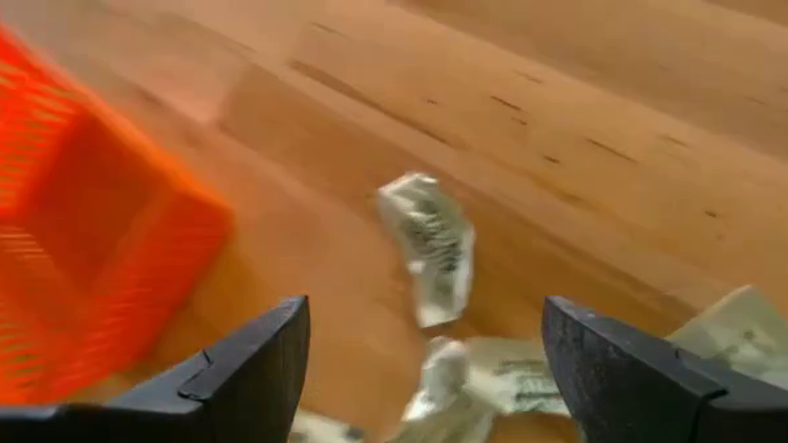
right of the claw: the orange bin at [95, 230]? (Y/N) N
How far must you still advance to be level with the stray packet at [432, 230]? 0.071 metres
If we only count the gripper's forward direction, how far is the orange bin at [95, 230] from the fingertips? 0.118 metres
